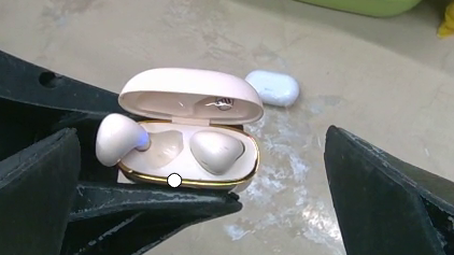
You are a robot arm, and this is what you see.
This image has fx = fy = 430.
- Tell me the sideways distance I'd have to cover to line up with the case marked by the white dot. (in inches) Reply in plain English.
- Measured left/right from the fingertips, the case marked by the white dot sits 0.4 inches left.
